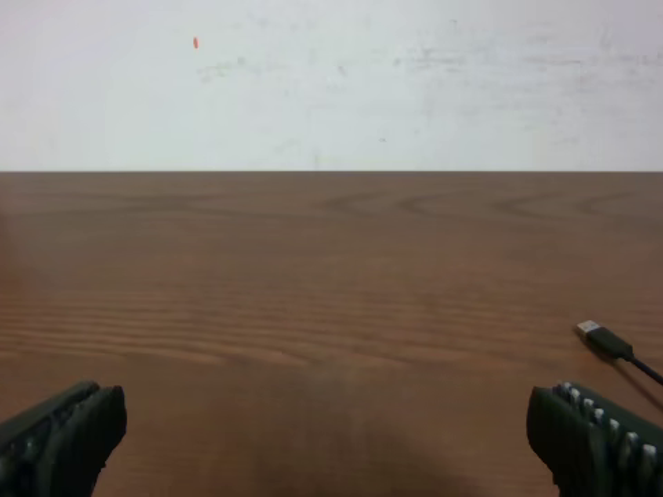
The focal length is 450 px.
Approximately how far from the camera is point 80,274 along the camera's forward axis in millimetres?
426

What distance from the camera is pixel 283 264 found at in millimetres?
434

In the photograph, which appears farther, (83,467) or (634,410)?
(634,410)

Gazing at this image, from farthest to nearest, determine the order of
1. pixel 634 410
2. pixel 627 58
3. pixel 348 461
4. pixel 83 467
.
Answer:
pixel 627 58, pixel 634 410, pixel 348 461, pixel 83 467

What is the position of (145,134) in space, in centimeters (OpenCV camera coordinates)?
(-25.1, -15.4, 60.4)

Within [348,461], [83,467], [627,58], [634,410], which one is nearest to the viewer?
[83,467]

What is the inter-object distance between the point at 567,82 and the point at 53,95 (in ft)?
2.145

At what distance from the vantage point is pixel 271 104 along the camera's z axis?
577 millimetres

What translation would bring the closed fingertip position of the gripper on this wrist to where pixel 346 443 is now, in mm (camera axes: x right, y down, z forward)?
(10, 85, 176)

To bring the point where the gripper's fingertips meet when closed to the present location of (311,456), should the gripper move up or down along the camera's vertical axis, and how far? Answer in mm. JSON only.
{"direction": "down", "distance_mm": 89}

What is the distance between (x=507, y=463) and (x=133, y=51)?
1.913 feet

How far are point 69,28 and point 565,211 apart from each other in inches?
24.70

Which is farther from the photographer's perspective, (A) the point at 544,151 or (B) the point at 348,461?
(A) the point at 544,151

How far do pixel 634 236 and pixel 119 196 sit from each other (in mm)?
596

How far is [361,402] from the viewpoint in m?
0.297

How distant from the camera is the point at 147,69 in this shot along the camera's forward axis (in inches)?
22.06

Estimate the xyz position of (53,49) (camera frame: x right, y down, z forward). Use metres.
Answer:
(-0.346, -0.248, 0.551)

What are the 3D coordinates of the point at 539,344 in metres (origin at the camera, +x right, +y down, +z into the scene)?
(0.157, 0.072, 0.337)

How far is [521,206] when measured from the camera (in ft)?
1.712

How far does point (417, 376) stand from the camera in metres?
0.314

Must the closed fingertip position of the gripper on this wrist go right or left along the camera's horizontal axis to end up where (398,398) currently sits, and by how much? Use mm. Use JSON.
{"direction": "right", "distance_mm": 46}

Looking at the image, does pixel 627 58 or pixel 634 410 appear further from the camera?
pixel 627 58

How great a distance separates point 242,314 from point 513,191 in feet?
1.226

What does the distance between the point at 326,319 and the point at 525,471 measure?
0.574 feet

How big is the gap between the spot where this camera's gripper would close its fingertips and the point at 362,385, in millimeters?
222

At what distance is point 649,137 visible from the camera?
575 mm

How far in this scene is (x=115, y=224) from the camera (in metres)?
0.507
